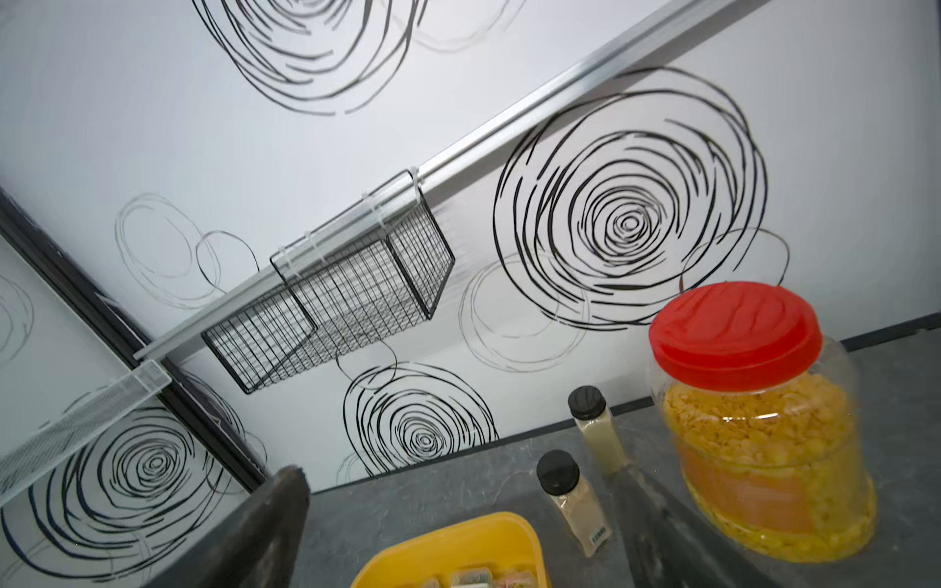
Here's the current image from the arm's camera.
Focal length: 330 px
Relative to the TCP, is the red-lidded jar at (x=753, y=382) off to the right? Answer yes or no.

Yes

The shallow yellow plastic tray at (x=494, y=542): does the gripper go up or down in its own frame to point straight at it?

Down

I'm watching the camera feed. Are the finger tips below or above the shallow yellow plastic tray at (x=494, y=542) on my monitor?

Above

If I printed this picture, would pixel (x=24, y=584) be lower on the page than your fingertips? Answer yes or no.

Yes

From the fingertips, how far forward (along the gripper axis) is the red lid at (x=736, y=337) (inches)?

About 5.6 in

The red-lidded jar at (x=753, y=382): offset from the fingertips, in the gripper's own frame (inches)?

Right by 8.0 in, down by 2.6 in, forward by 4.7 in

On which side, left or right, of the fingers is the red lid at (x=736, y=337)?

Right

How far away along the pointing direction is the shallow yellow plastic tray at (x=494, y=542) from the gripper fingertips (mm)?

About 158 mm

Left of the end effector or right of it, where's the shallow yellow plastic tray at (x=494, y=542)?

Right

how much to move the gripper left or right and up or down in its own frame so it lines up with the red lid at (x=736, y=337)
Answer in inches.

Right by 7.9 in, down by 1.9 in

